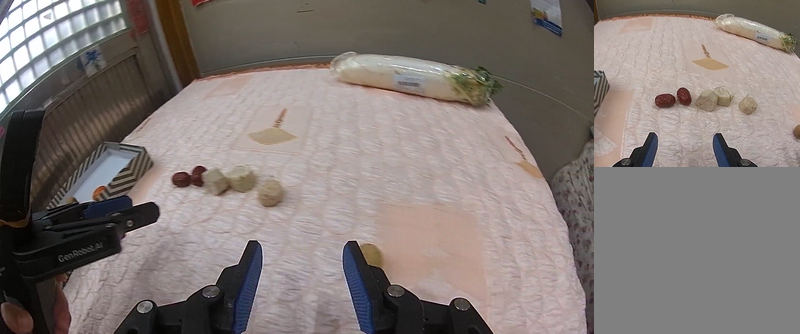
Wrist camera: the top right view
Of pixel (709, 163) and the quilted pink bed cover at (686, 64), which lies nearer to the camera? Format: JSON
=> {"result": "pixel (709, 163)"}
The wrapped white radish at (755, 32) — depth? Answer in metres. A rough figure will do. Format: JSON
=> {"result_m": 0.40}
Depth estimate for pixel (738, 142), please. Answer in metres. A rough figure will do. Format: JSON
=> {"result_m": 0.16}
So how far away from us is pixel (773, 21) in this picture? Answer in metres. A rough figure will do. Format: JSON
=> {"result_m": 0.68}
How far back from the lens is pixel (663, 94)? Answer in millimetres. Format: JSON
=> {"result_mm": 185}
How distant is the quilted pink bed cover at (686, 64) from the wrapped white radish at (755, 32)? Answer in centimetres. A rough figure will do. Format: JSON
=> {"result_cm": 28}
